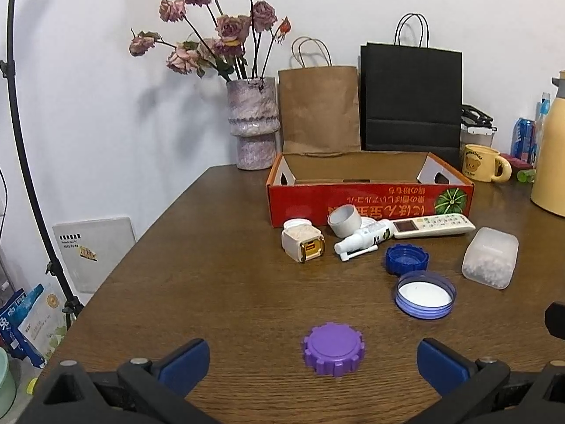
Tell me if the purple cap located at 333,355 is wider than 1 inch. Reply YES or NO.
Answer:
YES
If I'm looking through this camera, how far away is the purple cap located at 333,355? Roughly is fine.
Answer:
10 inches or so.
